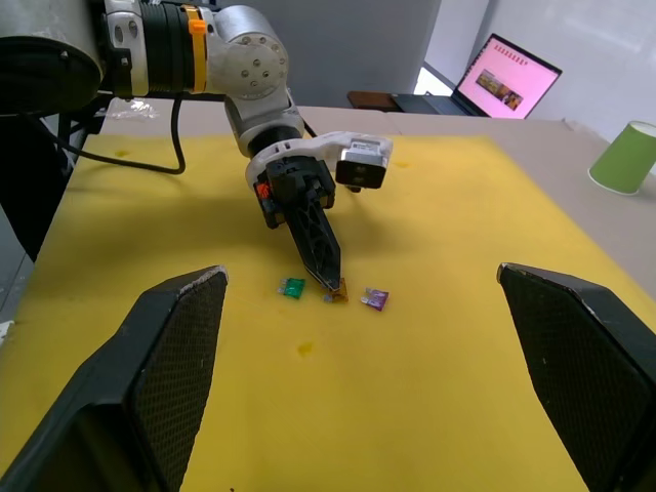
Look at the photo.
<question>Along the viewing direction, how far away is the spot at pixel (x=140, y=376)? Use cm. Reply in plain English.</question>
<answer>Along the camera's viewing axis, the spot at pixel (x=140, y=376) is 5.9 cm out.</answer>
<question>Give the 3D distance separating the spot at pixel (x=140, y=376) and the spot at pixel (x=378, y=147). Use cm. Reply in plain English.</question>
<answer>The distance separating the spot at pixel (x=140, y=376) and the spot at pixel (x=378, y=147) is roughly 30.1 cm.</answer>
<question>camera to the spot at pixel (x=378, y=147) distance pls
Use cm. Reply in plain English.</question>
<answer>Looking through the camera, the spot at pixel (x=378, y=147) is about 33.5 cm away.</answer>
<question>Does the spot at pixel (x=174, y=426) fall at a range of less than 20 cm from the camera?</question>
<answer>Yes.</answer>
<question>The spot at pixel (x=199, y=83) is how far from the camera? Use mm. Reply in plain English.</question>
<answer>From where the picture was taken, the spot at pixel (x=199, y=83) is about 293 mm away.</answer>
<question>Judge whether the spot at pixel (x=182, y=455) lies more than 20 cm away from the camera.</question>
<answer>No.</answer>
